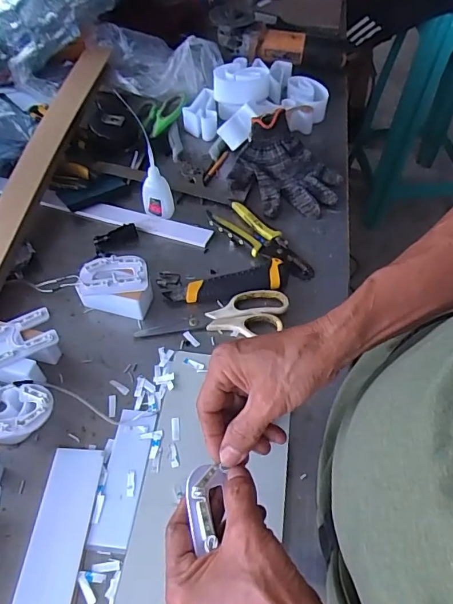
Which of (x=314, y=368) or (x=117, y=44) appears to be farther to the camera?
(x=117, y=44)

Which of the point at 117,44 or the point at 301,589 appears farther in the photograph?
the point at 117,44

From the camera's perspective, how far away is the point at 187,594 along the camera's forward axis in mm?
289

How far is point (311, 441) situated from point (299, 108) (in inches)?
22.38

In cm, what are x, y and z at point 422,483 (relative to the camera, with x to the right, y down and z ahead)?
(10.2, 9.4, 23.5)

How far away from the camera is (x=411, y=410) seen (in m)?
0.260

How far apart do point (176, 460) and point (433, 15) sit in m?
1.378

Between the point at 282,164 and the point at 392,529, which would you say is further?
the point at 282,164

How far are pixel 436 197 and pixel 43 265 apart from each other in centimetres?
138.3

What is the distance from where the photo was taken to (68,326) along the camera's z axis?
0.568m

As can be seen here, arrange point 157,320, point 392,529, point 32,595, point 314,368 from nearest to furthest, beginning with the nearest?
point 392,529 → point 314,368 → point 32,595 → point 157,320

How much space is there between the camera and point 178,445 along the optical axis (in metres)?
0.471

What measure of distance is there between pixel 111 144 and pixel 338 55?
0.492 m

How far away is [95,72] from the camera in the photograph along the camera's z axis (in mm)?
871

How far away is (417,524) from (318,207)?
0.512m

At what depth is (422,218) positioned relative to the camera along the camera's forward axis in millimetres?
1555

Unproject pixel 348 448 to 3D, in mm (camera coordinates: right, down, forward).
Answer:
(83, 100, 310)

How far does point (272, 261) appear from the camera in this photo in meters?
0.600

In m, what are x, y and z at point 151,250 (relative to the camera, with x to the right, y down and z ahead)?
(-0.105, -0.072, 0.644)

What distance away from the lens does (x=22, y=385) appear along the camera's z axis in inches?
18.48

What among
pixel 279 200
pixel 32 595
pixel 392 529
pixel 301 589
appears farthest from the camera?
pixel 279 200

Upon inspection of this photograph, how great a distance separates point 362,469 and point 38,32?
89.5 cm

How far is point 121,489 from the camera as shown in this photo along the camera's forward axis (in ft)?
1.469
